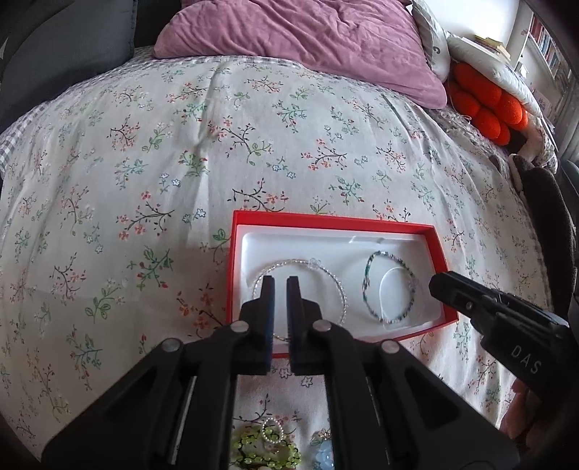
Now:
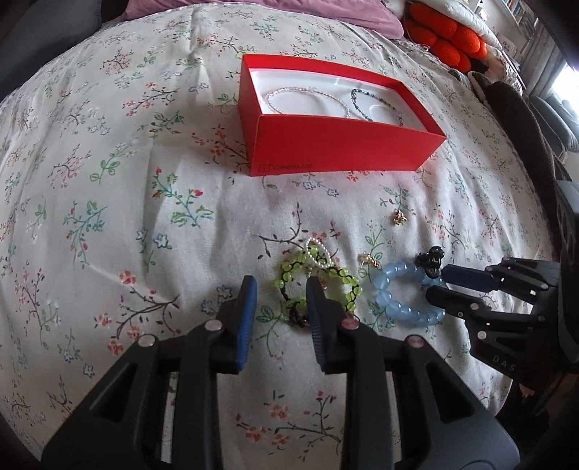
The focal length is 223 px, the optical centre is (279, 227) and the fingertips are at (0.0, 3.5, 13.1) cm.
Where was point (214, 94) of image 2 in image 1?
[210, 227]
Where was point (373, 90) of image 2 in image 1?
[396, 243]
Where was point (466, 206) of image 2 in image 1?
[459, 363]
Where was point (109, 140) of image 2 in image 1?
[102, 266]
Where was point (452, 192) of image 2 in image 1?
[451, 351]
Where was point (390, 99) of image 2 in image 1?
[412, 256]
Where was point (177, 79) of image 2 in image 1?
[174, 194]
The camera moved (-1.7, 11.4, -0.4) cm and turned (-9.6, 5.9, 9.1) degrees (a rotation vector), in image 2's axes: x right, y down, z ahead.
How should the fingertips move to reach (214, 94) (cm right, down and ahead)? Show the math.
In image 1: (210, 227)
Lens distortion: too large to triangulate
Depth by eye ≈ 18.7 cm
Right of the camera ≈ -6.5 cm
Down from the camera ≈ -13.3 cm
From the fingertips = (right, down, depth) - fingertips = (-6.5, -13.3, 18.7) - (0.0, 3.5, 13.1) = (-6.5, -16.8, 5.6) cm
Between the fingers? no
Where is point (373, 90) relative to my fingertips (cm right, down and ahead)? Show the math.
In image 1: (396, 243)
Lens distortion: too large to triangulate
Depth by eye ≈ 18.5 cm
Right of the camera ≈ 9.8 cm
Down from the camera ≈ -14.3 cm
From the fingertips = (right, down, depth) - fingertips = (9.8, -14.3, 18.5) - (0.0, 3.5, 13.1) = (9.8, -17.8, 5.4) cm
Between the fingers? no
